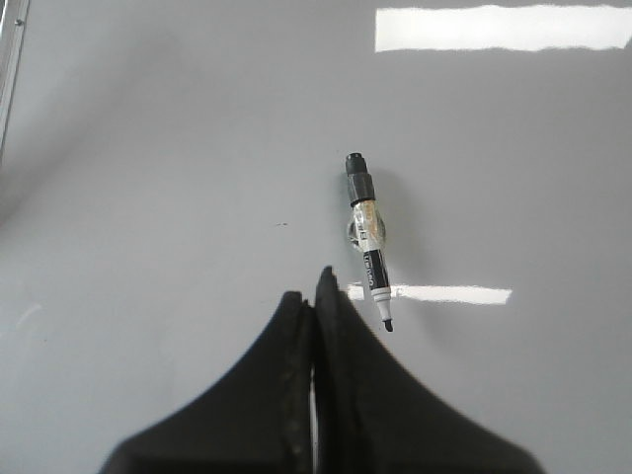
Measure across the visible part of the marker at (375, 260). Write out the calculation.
Actual size ≈ 13.2 cm
Opposite edges: (349, 154), (391, 321)
Size in the image = √((391 - 349)² + (321 - 154)²) = 172 px
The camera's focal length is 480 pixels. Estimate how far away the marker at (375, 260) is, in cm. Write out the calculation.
Depth = focal length × actual size / size in the image = 480 × 13.2 / 172 = 36.8 cm
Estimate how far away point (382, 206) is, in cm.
39.2
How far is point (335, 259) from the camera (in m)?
0.381
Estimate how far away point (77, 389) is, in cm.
35.7
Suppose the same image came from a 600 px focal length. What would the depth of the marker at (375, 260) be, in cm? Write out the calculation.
Depth = focal length × actual size / size in the image = 600 × 13.2 / 172 = 46.0 cm
